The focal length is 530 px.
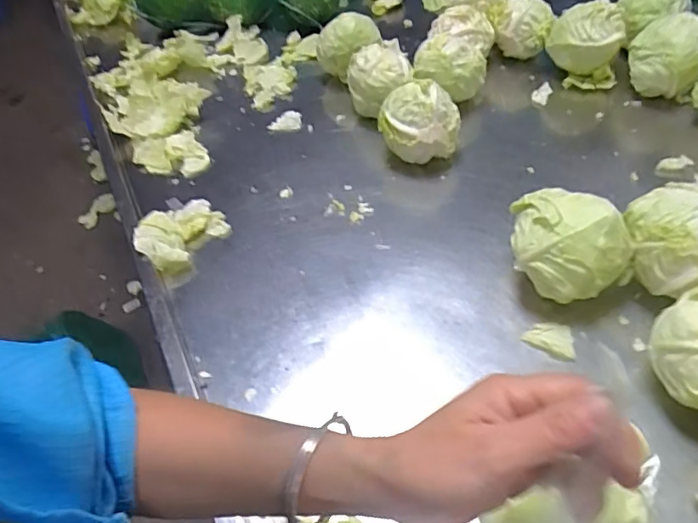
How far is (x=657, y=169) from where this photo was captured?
75.6 centimetres

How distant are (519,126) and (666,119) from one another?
0.235 metres

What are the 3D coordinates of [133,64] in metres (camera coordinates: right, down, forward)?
(-0.446, -0.409, 1.111)

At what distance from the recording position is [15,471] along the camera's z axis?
0.239 m

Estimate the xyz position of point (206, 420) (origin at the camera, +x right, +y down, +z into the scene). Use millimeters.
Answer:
(-81, 90, 303)

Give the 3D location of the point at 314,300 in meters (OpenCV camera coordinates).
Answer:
(-0.043, 0.050, 0.674)

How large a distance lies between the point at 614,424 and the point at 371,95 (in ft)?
2.437

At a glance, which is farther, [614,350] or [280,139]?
[280,139]

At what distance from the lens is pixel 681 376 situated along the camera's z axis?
486 millimetres

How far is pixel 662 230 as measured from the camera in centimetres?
55.8

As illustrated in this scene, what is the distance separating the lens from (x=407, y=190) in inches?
31.90

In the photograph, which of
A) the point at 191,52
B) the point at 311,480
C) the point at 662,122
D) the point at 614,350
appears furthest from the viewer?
the point at 191,52

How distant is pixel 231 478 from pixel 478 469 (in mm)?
135

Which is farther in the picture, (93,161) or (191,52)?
(93,161)

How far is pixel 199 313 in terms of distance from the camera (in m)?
0.680

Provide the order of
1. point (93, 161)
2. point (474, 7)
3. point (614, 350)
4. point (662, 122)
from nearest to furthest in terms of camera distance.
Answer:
point (614, 350) → point (662, 122) → point (474, 7) → point (93, 161)

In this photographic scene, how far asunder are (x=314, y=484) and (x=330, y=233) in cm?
51.5

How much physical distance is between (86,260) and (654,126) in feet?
6.421

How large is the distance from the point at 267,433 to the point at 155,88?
3.020 ft

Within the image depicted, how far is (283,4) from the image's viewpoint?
1.143 m

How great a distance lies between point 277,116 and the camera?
93.0 centimetres

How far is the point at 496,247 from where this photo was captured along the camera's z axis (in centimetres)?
69.5

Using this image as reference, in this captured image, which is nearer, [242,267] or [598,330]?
[598,330]
